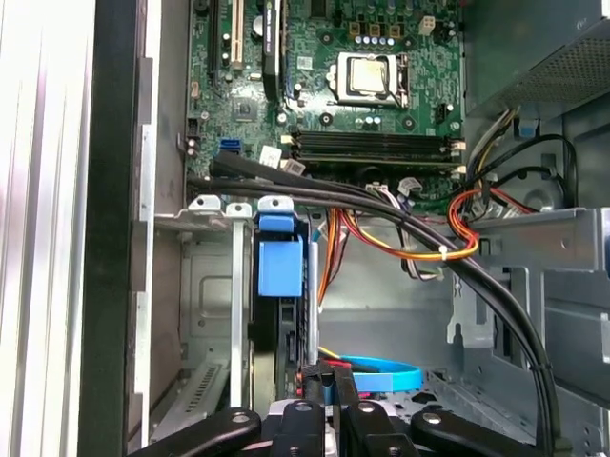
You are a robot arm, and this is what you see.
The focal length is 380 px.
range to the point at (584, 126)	34 cm.
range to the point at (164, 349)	26 cm.
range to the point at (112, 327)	16 cm.
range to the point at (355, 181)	31 cm.
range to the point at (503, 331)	34 cm.
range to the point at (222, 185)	27 cm.
